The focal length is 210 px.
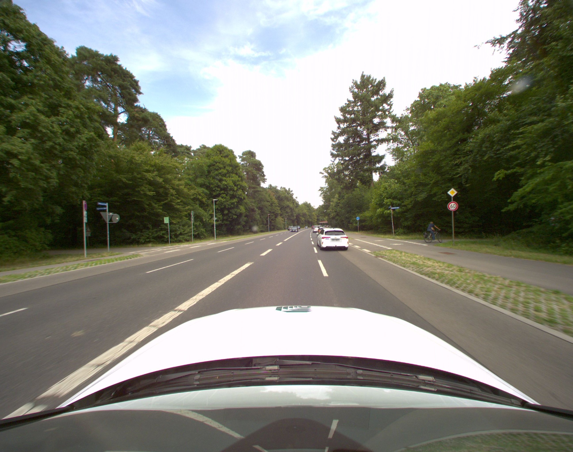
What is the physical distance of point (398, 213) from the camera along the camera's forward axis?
26.0m

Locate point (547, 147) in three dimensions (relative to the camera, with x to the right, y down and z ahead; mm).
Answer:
(11141, -3299, 9298)

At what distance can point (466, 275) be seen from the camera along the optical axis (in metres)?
6.22

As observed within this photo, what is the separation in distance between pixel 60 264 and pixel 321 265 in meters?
13.1

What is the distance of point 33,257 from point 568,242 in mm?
26437

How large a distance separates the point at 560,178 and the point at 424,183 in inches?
588

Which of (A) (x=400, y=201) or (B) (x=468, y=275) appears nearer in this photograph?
(B) (x=468, y=275)

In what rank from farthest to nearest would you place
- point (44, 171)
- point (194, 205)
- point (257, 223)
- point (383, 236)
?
point (257, 223) → point (194, 205) → point (383, 236) → point (44, 171)

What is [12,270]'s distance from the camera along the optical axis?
9.14 metres

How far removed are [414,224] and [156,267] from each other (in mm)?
29279

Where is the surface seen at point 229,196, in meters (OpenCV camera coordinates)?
(-10.01, -4.57, 35.11)

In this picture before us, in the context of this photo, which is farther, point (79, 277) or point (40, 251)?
point (40, 251)

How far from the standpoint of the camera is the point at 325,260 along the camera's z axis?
952 cm

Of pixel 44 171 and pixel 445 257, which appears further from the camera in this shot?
pixel 44 171

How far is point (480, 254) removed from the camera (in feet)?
33.8

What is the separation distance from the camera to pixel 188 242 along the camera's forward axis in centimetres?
2635

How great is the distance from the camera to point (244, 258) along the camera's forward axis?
1044 cm

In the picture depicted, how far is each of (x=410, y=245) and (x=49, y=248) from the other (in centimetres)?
2387

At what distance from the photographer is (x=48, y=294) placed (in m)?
5.02

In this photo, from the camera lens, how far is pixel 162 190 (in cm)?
2277

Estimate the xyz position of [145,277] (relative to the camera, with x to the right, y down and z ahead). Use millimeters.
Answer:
(-4395, 1590, 6510)

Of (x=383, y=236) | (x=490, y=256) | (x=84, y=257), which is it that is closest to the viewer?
(x=490, y=256)

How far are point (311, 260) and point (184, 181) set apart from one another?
21.6 metres
